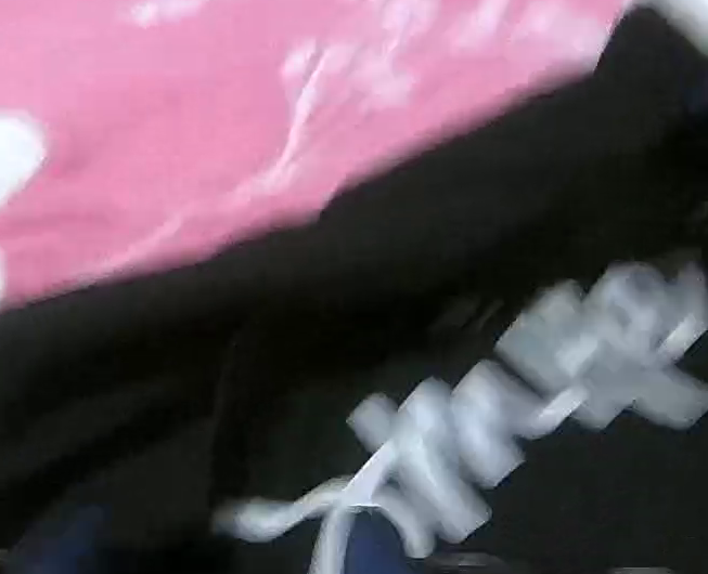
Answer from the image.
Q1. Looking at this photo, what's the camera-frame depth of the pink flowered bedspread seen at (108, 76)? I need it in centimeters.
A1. Approx. 36.0 cm.

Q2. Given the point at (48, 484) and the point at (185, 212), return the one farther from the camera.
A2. The point at (185, 212).

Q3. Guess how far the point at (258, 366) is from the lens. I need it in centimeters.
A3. Approx. 19.3 cm.

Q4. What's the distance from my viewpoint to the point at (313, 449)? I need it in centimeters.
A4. Approx. 19.0 cm.

